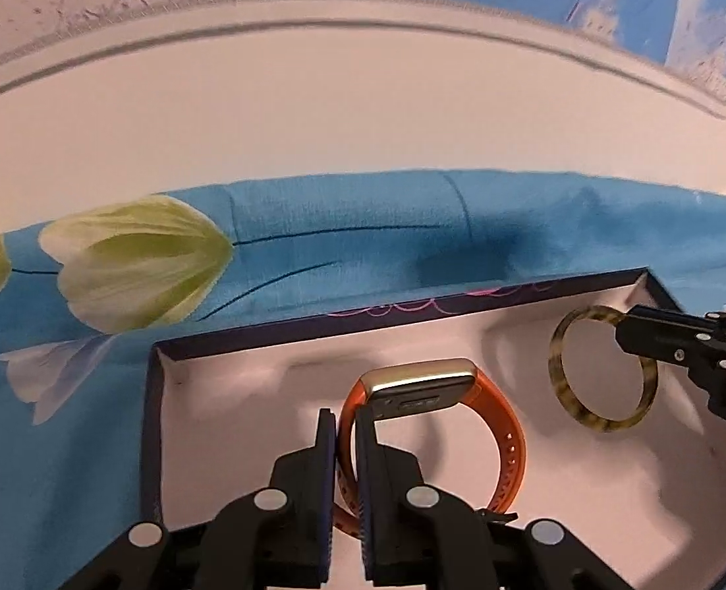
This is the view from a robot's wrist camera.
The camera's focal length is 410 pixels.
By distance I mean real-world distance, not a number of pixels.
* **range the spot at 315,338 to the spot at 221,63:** 15 centimeters
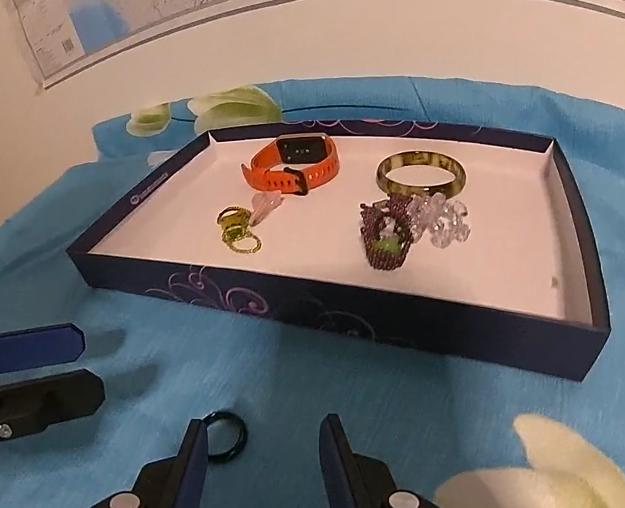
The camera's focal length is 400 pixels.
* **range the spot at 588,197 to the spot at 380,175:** 15 centimeters
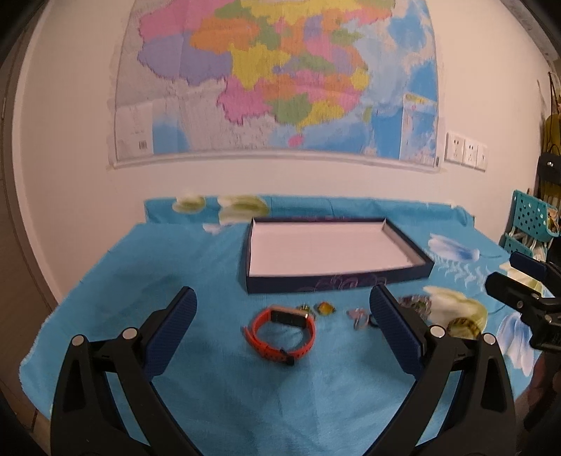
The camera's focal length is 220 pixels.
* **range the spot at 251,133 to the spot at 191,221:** 25 centimeters
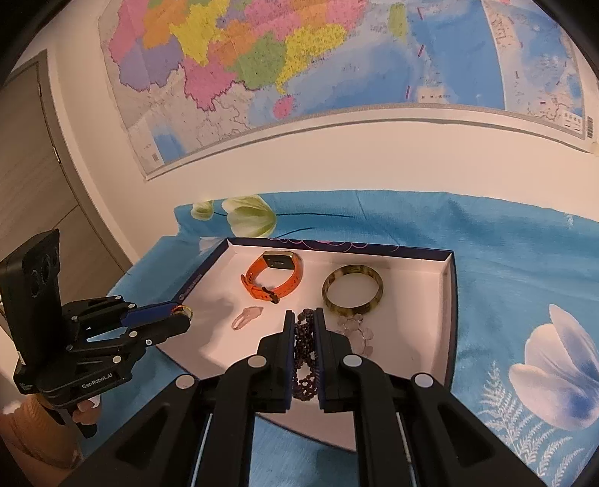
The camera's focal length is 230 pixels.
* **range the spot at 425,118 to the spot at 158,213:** 74 centimeters
